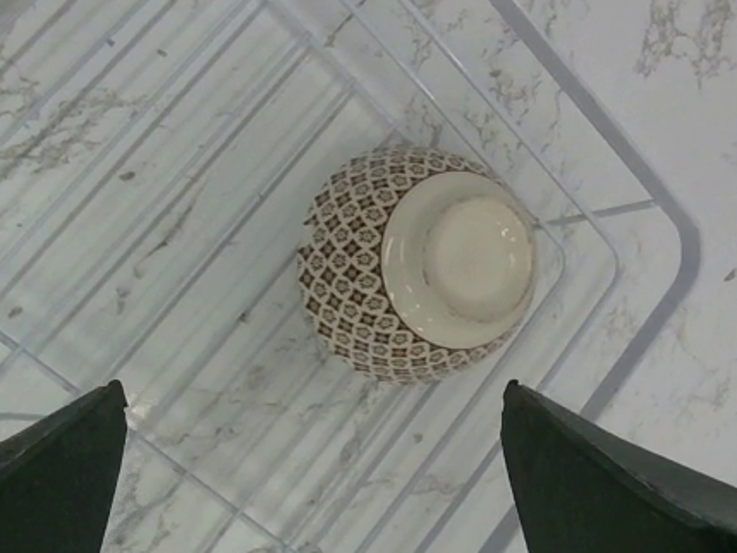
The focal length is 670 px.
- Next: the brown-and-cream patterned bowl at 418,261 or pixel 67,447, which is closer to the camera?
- Pixel 67,447
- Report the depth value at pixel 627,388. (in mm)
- 422 mm
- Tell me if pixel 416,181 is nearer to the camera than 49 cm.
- Yes
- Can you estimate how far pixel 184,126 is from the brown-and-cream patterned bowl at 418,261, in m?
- 0.132 m
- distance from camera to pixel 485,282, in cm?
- 27.4 cm
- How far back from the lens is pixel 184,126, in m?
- 0.312 m
